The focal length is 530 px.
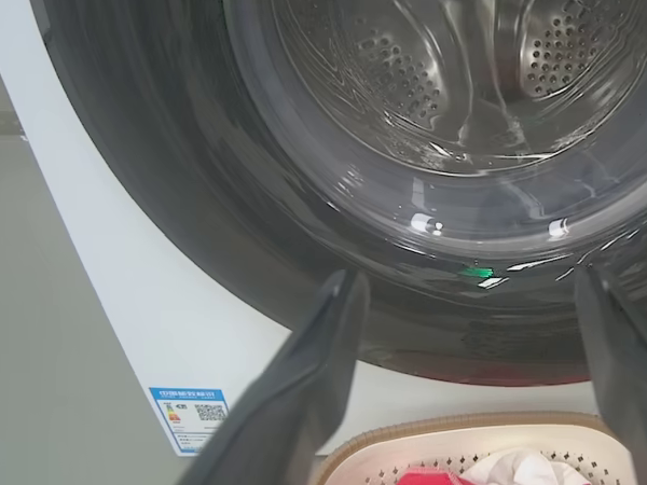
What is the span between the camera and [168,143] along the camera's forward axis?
0.366 m

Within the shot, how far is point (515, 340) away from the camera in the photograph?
390 millimetres

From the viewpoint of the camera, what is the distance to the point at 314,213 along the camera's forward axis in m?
0.393

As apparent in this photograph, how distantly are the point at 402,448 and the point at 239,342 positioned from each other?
0.174m

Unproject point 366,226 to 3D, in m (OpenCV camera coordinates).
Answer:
(0.030, -0.011, 0.395)

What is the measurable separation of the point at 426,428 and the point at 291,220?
23.5cm

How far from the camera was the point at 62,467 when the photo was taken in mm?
689

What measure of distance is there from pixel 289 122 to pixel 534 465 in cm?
36.4

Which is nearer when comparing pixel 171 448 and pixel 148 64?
pixel 148 64

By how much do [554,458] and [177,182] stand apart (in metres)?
0.395

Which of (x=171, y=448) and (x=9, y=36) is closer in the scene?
(x=9, y=36)

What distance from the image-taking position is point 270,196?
38.6 cm

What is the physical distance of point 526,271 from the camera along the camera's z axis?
0.378 m

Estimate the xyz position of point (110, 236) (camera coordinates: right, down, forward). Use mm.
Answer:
(-161, -6, 468)

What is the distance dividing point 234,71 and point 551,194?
0.241 metres

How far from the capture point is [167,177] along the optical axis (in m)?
0.381

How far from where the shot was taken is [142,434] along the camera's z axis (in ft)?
2.303

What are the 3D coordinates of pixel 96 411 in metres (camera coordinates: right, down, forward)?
(-0.265, 0.201, 0.743)

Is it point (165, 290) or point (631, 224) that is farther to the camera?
point (165, 290)

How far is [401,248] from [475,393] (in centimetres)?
20.3

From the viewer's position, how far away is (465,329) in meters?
0.401
